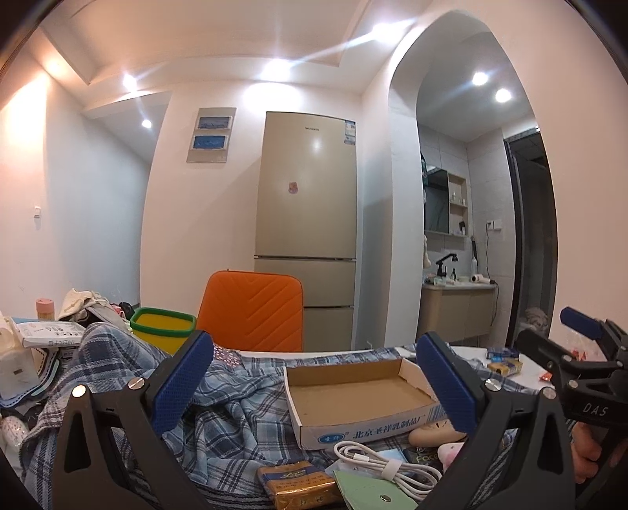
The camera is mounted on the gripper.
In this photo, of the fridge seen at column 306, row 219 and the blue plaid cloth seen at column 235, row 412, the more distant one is the fridge.
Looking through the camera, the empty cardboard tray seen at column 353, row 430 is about 22.7 centimeters away.
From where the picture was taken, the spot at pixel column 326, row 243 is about 121.8 centimeters away.
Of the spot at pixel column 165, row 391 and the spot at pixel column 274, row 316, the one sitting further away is the spot at pixel column 274, row 316.
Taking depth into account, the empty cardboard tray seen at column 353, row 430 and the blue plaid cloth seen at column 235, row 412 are 15.4 centimeters apart.
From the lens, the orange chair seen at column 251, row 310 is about 74.7 centimeters away.
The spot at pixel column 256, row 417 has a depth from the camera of 26.8 centimeters.
